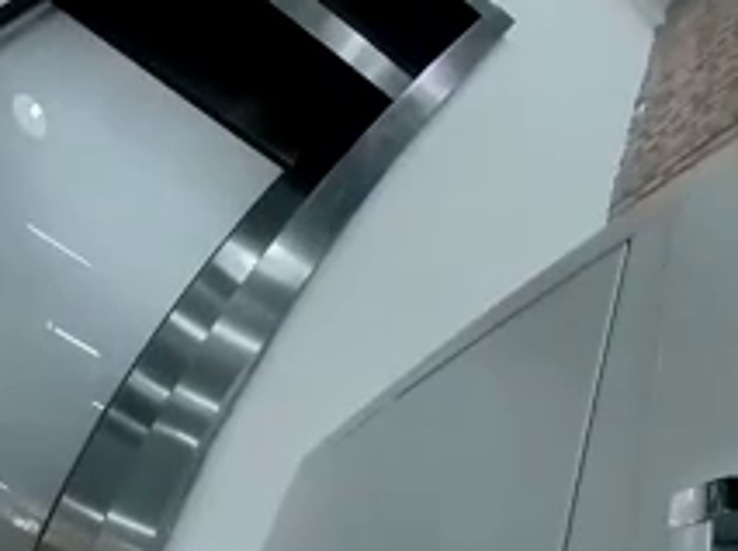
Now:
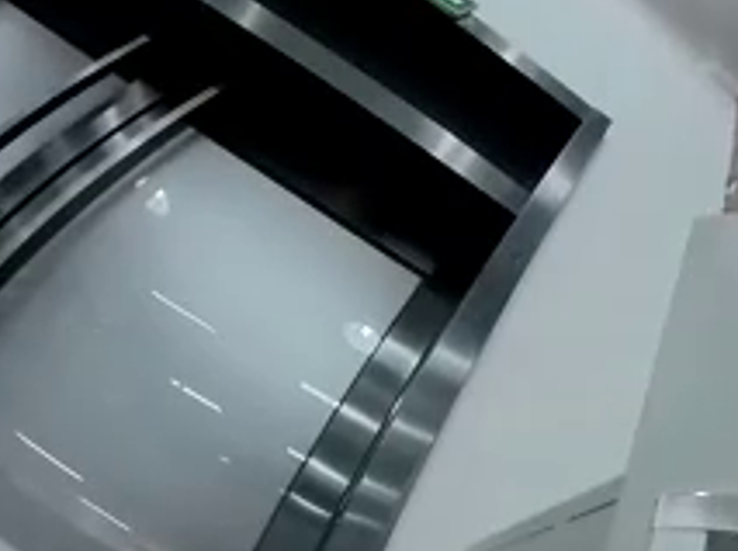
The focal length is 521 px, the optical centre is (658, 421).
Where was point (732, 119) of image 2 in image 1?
[648, 44]
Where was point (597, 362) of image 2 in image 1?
[473, 266]
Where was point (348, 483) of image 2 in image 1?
[166, 394]
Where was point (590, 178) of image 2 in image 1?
[482, 76]
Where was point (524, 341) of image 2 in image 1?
[384, 239]
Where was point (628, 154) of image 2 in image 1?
[528, 62]
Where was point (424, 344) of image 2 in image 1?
[265, 239]
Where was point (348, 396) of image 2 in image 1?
[180, 300]
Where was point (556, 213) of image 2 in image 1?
[437, 107]
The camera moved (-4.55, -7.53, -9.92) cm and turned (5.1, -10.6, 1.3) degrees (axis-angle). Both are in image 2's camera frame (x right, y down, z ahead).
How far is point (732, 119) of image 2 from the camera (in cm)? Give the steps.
Same point in image 1: (648, 44)
Lens distortion: too large to triangulate
Depth by eye ≈ 239.7 cm
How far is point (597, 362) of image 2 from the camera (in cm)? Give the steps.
Same point in image 1: (473, 266)
Lens distortion: too large to triangulate
Depth by eye ≈ 114.0 cm
